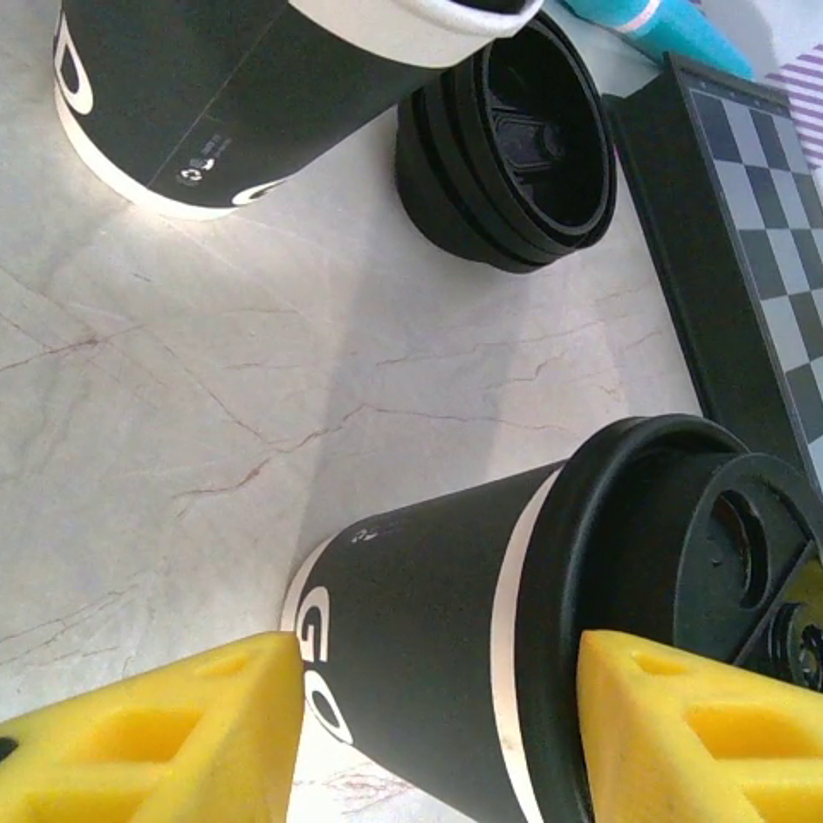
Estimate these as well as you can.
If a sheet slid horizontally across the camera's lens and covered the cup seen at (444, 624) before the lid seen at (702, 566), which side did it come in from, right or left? left
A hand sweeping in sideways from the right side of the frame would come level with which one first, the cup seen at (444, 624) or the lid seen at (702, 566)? the lid
